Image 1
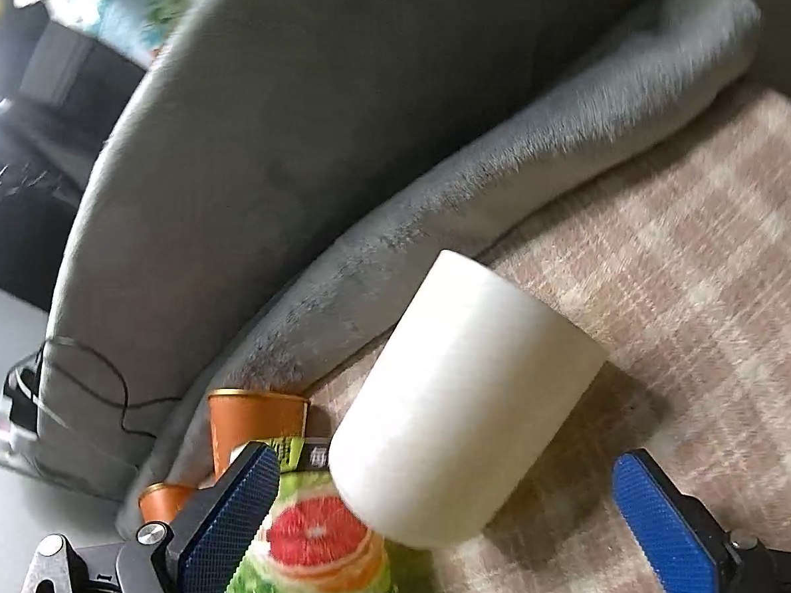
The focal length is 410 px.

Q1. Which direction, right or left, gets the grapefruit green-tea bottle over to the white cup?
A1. Right.

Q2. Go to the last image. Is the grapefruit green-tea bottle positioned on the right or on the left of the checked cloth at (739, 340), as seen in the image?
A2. Left.

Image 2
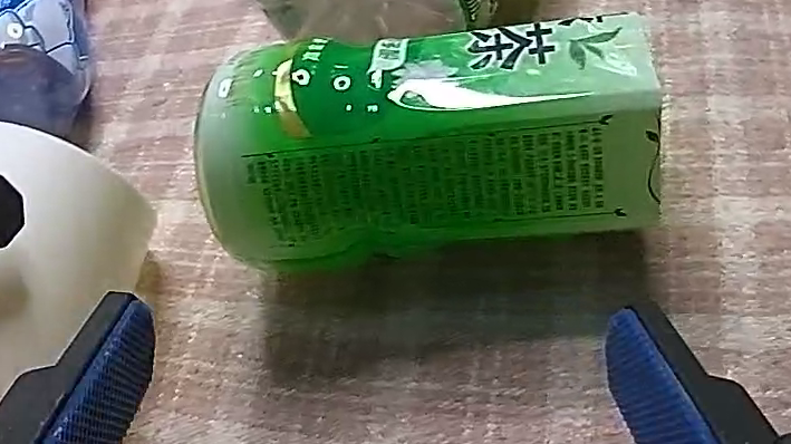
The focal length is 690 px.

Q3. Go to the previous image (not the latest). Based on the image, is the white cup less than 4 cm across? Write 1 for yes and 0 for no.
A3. 0

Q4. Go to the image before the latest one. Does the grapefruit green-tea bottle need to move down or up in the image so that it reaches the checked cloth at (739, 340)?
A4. Up.

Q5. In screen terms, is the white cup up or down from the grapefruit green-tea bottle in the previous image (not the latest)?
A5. Up.

